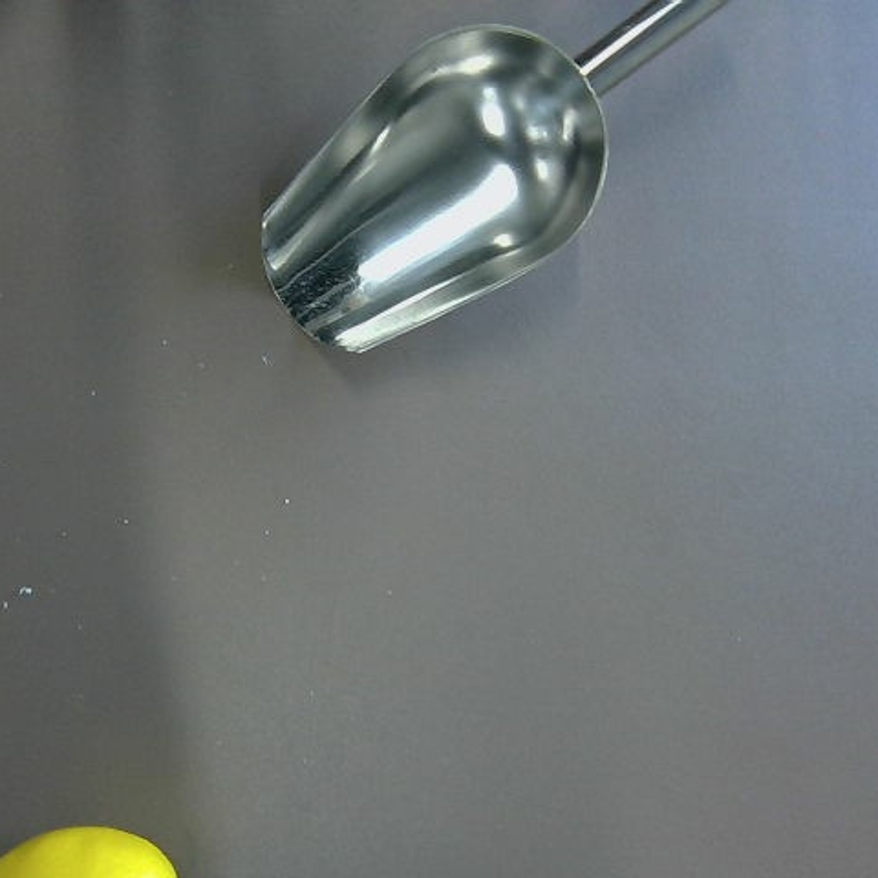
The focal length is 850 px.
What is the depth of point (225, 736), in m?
0.372
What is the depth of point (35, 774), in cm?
36.8
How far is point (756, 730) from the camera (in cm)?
38.8
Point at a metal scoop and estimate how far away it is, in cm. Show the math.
Location: (467, 165)
Opposite edges: (409, 59), (577, 227)
Apparent size = √((577 - 409)² + (227 - 59)²) = 238 px
Physical size ≈ 9.5 cm
Distance = focal length · physical size / apparent size = 850 · 9.5 / 238 = 33.9 cm
